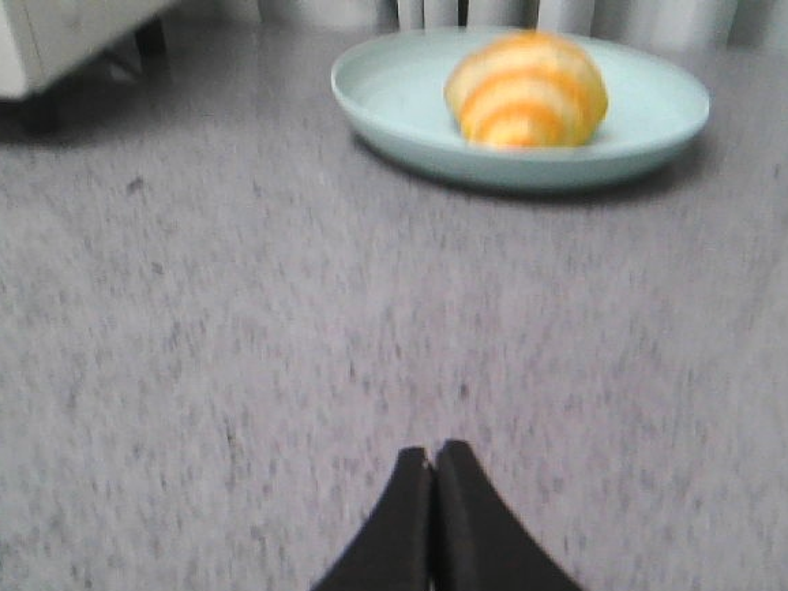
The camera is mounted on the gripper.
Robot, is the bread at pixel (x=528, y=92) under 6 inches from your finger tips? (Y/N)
N
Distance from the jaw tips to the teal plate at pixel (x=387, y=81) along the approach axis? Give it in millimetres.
About 341 millimetres along the axis.
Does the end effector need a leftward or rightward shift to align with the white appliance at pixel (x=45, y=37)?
Hmm, left.
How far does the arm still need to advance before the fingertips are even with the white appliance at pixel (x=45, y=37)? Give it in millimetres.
243 millimetres or so.
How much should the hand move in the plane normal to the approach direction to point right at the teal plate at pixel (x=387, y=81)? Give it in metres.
It's 0.027 metres to the left and 0.060 metres up.
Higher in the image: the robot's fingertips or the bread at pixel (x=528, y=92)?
The bread at pixel (x=528, y=92) is higher in the image.
